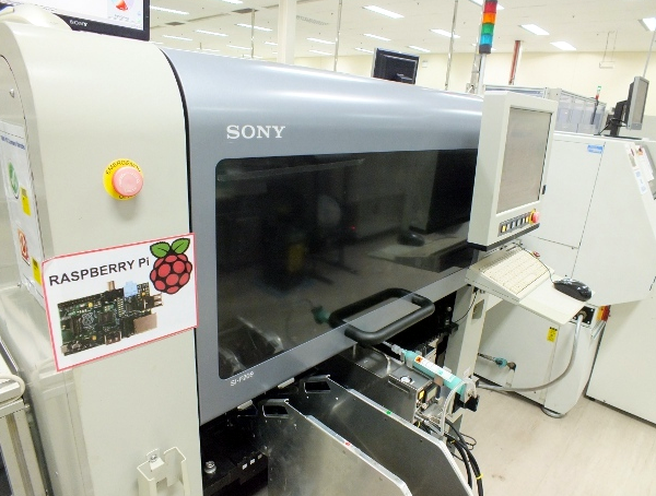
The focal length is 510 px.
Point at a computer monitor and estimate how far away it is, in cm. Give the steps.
Position in the image: (510, 167)
Edge pixels: (494, 247), (525, 95)
Size in the image = √((525 − 494)² + (247 − 95)²) = 155 px
Actual size ≈ 41.0 cm
Depth = focal length × actual size ÷ size in the image = 510 × 41.0 ÷ 155 = 134.9 cm
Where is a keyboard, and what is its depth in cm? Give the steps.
Position in the image: (508, 273)
Edge pixels: (465, 276), (549, 272)
Size in the image = √((549 − 465)² + (276 − 272)²) = 84 px
Actual size ≈ 25.5 cm
Depth = focal length × actual size ÷ size in the image = 510 × 25.5 ÷ 84 = 154.8 cm
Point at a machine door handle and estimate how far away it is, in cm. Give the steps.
Position in the image: (389, 327)
Edge pixels: (330, 325), (434, 305)
Size in the image = √((434 − 330)² + (325 − 305)²) = 106 px
Actual size ≈ 23.9 cm
Depth = focal length × actual size ÷ size in the image = 510 × 23.9 ÷ 106 = 115.0 cm
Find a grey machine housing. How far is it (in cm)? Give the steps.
Position in the image: (297, 131)
Edge pixels: (202, 420), (337, 75)
Size in the image = √((337 − 202)² + (420 − 75)²) = 370 px
Actual size ≈ 64.7 cm
Depth = focal length × actual size ÷ size in the image = 510 × 64.7 ÷ 370 = 89.2 cm
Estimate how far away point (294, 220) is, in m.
0.96
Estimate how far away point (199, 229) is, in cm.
80.5
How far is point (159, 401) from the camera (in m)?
0.80
